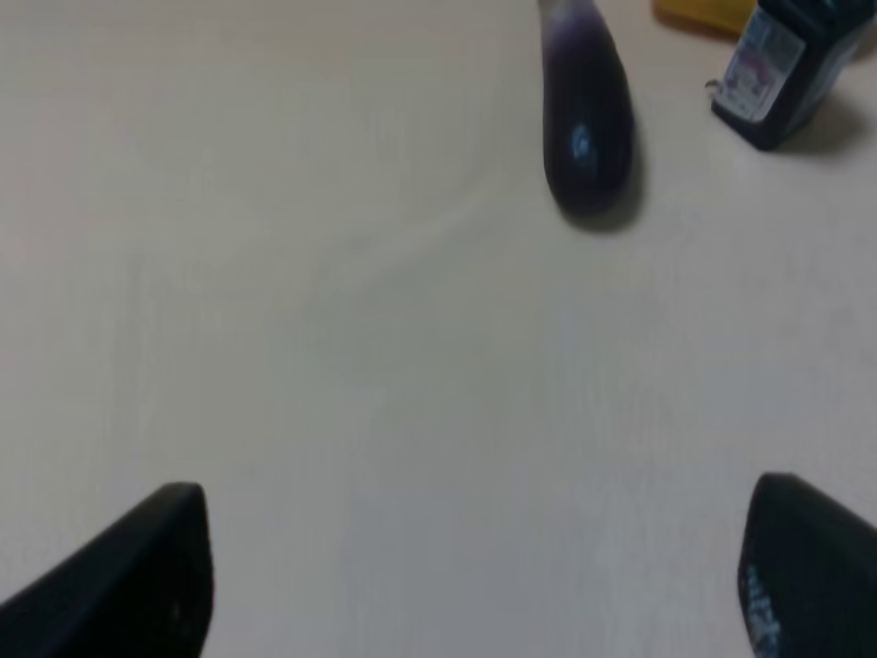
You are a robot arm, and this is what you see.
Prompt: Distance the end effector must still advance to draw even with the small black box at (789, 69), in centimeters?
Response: 25.9 centimeters

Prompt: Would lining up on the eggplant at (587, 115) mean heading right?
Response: yes

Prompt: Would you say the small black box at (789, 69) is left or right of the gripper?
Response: right

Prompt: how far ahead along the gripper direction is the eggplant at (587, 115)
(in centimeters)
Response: 25.3 centimeters

